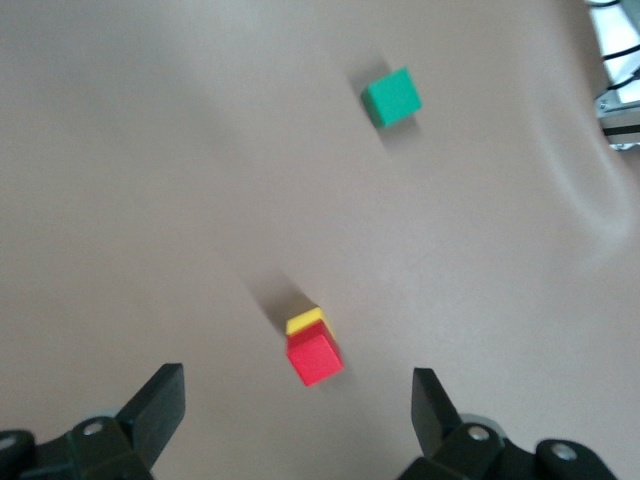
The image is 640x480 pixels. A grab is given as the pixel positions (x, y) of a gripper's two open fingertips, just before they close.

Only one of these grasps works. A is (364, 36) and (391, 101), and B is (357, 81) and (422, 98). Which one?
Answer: B

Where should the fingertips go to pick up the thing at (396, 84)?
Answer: [[374, 69], [401, 132]]

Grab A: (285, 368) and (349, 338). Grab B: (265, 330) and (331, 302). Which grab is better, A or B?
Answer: A

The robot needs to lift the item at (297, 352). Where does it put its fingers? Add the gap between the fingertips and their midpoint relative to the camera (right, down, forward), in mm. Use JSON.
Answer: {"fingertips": [[285, 362], [342, 333]], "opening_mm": 79, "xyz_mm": [-11, 126, 470]}

